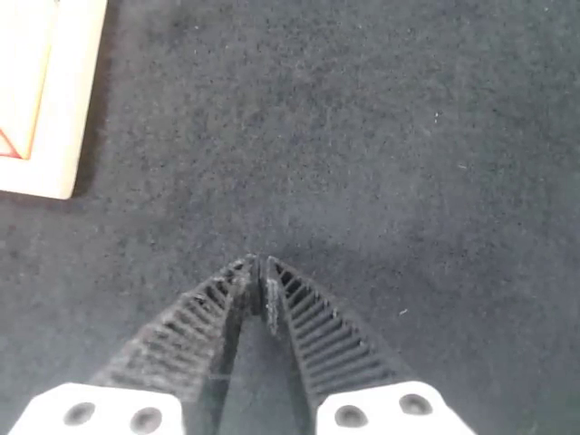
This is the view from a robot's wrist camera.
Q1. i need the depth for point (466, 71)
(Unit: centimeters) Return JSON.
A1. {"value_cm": 14.7}

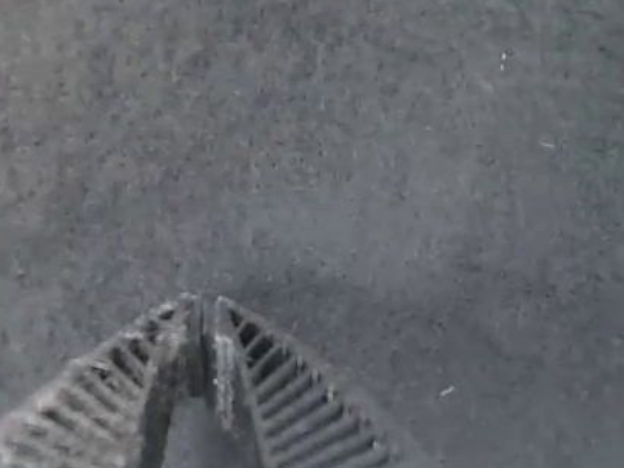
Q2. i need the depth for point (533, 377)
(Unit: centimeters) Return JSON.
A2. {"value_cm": 14.8}

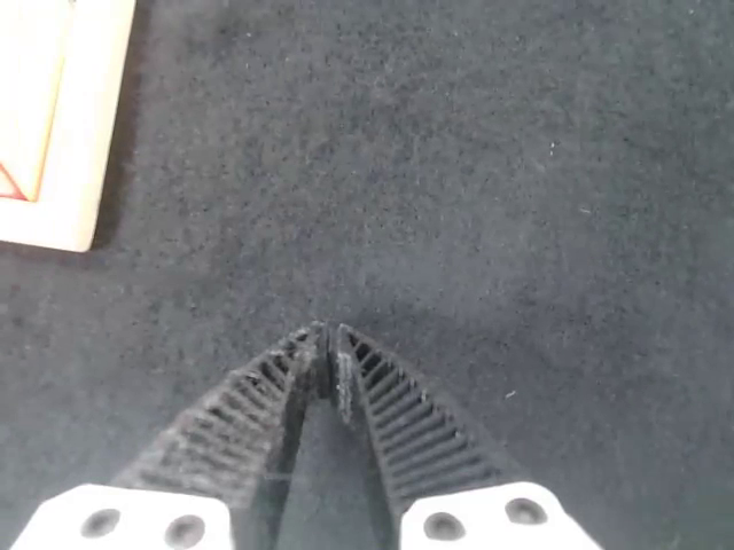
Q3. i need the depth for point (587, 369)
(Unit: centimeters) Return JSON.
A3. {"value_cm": 14.3}

